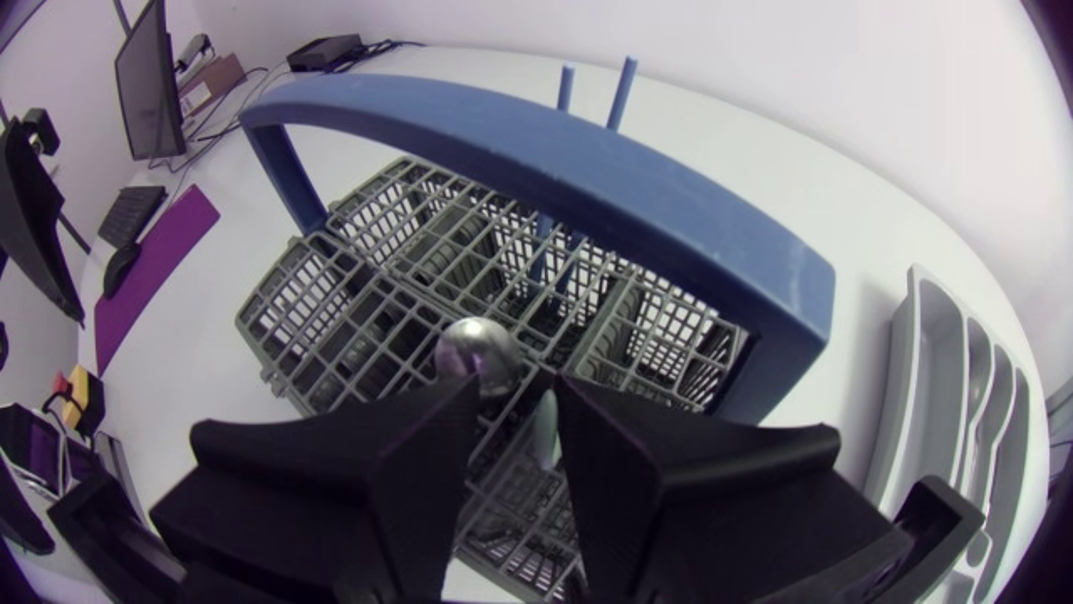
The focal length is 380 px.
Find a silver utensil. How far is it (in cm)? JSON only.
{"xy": [478, 348], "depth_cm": 11.2}
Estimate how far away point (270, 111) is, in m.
0.094
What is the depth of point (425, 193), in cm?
20.7
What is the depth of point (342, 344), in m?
0.155
